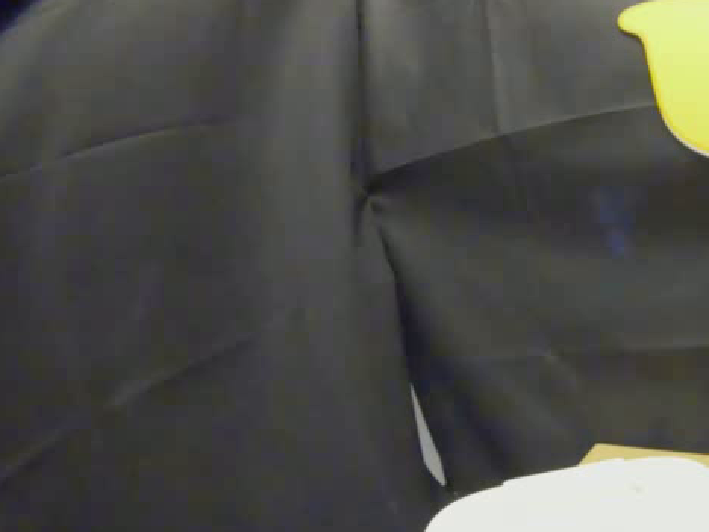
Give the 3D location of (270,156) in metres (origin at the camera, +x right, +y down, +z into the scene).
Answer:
(-0.176, -0.234, 0.903)

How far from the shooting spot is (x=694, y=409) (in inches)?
22.75

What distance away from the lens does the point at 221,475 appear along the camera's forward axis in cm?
70.6

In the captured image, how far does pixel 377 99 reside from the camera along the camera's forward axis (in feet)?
3.328

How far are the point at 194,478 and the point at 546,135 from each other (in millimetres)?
826

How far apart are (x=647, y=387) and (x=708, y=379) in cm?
10.4

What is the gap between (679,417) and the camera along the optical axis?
59.6 cm

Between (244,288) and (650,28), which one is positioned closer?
(650,28)

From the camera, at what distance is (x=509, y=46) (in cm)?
78.0

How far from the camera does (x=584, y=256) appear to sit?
2.309 feet

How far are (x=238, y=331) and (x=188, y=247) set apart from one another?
0.179 metres

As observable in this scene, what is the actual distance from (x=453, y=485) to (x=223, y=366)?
2.039ft

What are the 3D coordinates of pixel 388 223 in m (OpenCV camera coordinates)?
(0.066, -0.097, 0.999)

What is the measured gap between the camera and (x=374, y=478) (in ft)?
2.763

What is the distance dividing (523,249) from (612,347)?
243 millimetres

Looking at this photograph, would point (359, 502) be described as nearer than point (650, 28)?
No

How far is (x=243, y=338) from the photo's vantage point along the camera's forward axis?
31.38 inches

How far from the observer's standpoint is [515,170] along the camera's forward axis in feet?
2.568

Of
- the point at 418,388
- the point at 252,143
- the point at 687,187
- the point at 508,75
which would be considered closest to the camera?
the point at 687,187

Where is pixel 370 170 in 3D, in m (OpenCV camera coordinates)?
(0.020, -0.227, 1.024)

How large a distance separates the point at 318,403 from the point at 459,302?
1.097 ft

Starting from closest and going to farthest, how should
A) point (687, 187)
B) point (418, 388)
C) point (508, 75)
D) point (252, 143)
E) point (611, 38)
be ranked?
point (687, 187)
point (611, 38)
point (508, 75)
point (252, 143)
point (418, 388)

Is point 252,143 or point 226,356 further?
point 252,143
